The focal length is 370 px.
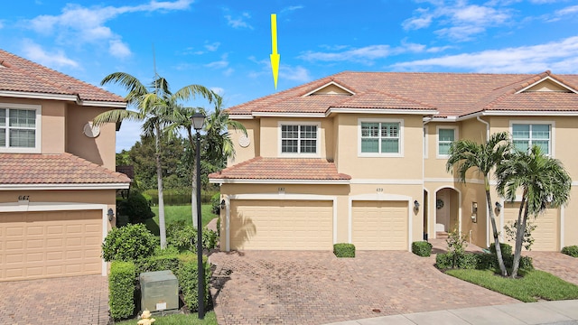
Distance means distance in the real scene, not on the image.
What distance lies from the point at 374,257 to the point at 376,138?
5118 millimetres

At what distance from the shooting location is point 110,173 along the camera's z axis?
42.5 feet

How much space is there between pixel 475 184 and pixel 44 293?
57.7 feet

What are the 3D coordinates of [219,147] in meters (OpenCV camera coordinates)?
(-2.67, -0.57, 14.38)

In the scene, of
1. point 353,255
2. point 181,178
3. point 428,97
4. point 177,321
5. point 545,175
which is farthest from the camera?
point 181,178

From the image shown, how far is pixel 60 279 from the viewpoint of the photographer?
40.0 feet

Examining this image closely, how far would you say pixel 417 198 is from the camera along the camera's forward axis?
16312mm

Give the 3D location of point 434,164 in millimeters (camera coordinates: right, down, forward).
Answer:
(7414, 115, 18938)

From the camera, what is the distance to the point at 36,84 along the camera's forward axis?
1332 cm

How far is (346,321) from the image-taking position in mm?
8977

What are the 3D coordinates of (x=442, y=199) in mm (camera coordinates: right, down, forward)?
(8305, 2021, 20094)

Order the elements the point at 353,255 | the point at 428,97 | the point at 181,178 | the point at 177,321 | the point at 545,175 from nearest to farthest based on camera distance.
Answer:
the point at 177,321, the point at 545,175, the point at 353,255, the point at 428,97, the point at 181,178

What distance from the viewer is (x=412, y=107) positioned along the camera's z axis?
16.1m

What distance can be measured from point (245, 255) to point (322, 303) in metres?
5.80

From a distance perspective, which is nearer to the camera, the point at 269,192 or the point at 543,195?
the point at 543,195

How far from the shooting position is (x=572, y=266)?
1436 cm

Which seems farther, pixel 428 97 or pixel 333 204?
pixel 428 97

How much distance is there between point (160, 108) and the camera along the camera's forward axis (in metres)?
12.7

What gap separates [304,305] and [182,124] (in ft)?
23.6

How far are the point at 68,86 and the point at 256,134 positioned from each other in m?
8.24

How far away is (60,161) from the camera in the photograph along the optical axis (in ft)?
43.0

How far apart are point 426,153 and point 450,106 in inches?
113

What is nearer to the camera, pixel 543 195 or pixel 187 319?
pixel 187 319
